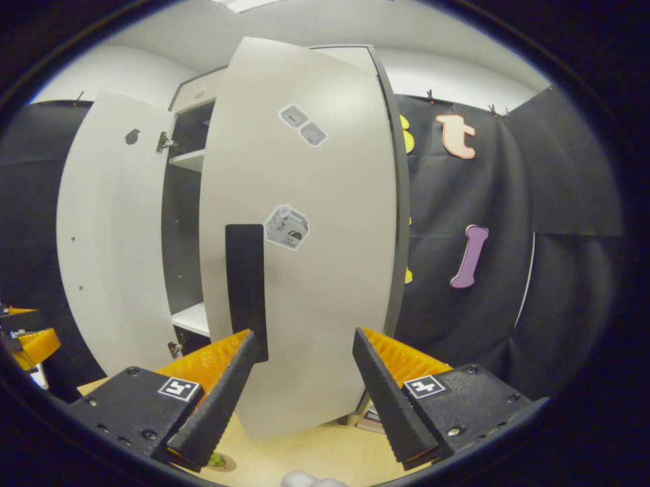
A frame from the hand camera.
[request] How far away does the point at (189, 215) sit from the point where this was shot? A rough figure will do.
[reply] Approximately 0.48m.
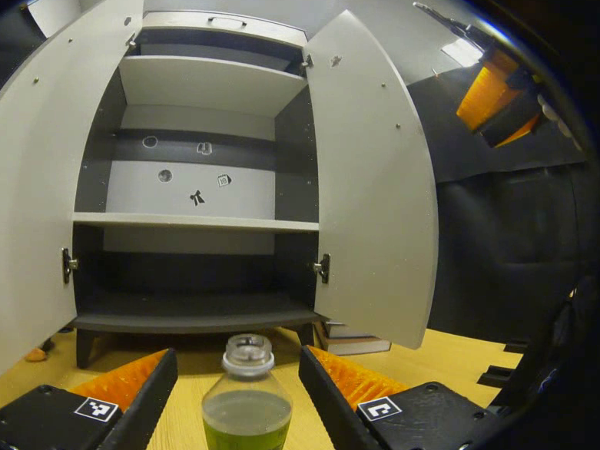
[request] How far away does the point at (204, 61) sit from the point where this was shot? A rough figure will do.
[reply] Approximately 0.42m.
